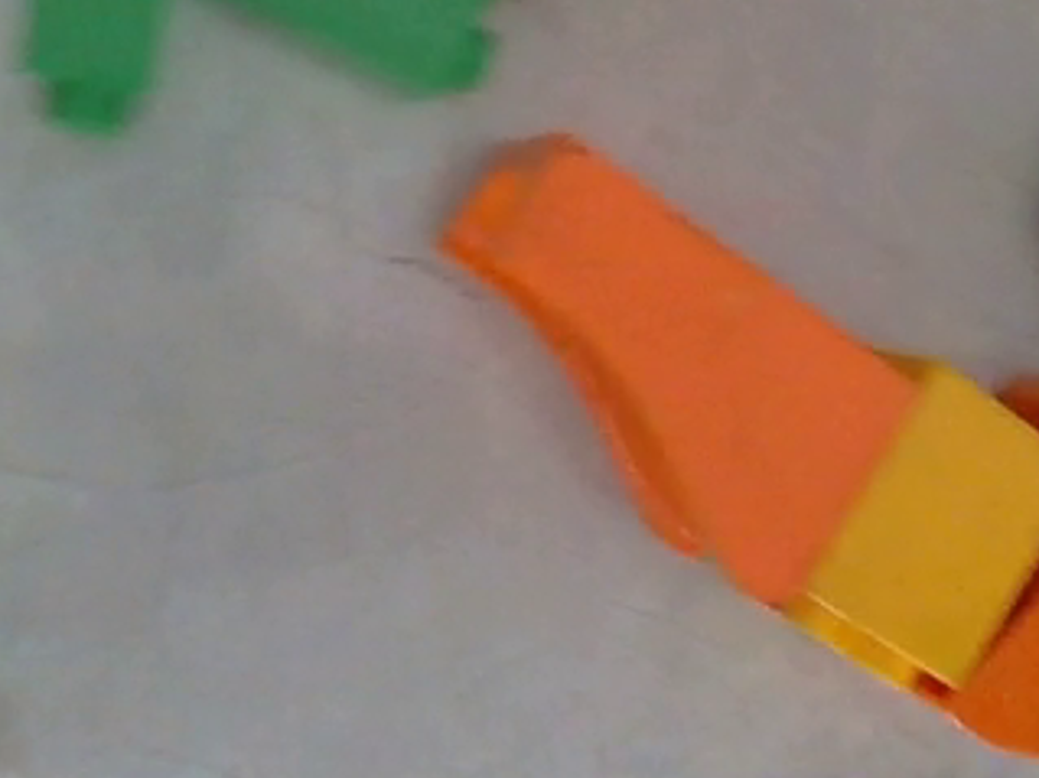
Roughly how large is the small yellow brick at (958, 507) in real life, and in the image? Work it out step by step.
Real size ≈ 4.2 cm
Endpoints: (875, 667), (1010, 410)
Size in pixels = sqrt((1010 - 875)^2 + (667 - 410)^2) = 290 px
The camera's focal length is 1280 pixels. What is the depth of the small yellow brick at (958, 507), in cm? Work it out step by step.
Depth = focal length * real size / size in pixels = 1280 * 4.2 / 290 = 18.5 cm
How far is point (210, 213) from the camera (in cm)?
18.2
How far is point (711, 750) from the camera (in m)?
0.213
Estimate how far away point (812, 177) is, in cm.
20.6
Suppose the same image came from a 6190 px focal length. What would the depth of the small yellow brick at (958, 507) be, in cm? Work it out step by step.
Depth = focal length * real size / size in pixels = 6190 * 4.2 / 290 = 89.6 cm
